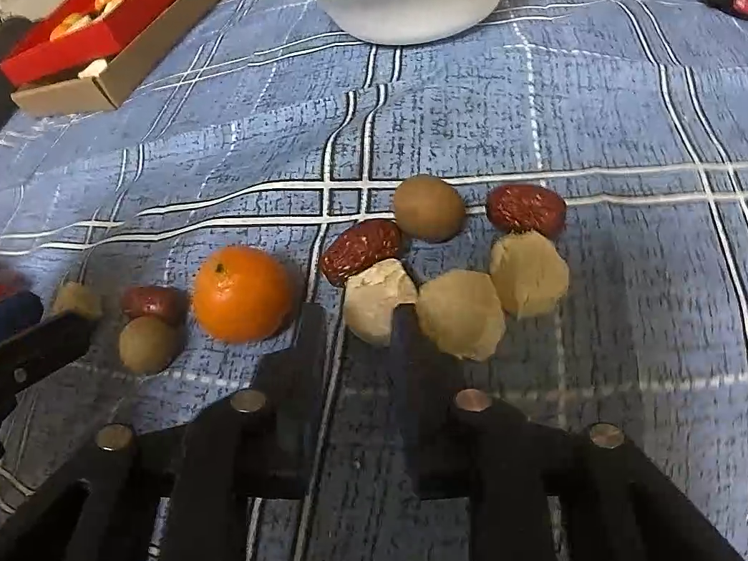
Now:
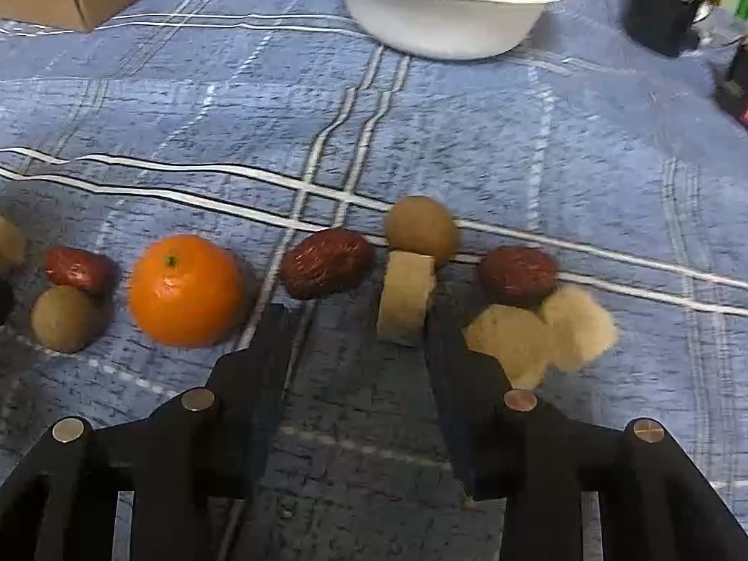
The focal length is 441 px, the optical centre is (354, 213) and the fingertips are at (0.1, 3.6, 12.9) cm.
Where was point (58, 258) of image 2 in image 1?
[132, 299]
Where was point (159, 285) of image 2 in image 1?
[215, 292]
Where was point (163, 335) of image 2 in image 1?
[230, 337]
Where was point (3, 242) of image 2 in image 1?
[80, 302]
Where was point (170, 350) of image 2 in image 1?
[239, 349]
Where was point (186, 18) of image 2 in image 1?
[199, 72]
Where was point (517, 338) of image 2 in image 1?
[536, 269]
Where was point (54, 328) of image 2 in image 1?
[140, 356]
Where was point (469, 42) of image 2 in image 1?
[447, 18]
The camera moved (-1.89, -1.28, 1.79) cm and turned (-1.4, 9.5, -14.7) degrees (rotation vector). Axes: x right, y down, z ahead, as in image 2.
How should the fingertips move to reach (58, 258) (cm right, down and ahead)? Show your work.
Same point in image 1: (132, 299)
Lens distortion: too large to triangulate
Depth by eye ≈ 13.2 cm
Right of the camera ≈ -10.7 cm
Down from the camera ≈ 1.6 cm
Offset = (right, down, depth) - fingertips = (-10.7, 1.6, 13.2) - (0.1, 3.6, 12.9) = (-10.8, -2.0, 0.3) cm
Between the fingers? no
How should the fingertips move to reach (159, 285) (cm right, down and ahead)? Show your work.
Same point in image 1: (215, 292)
Lens distortion: too large to triangulate
Depth by eye ≈ 11.0 cm
Right of the camera ≈ -5.3 cm
Down from the camera ≈ 2.0 cm
Offset = (right, down, depth) - fingertips = (-5.3, 2.0, 11.0) - (0.1, 3.6, 12.9) = (-5.4, -1.6, -1.9) cm
Between the fingers? no
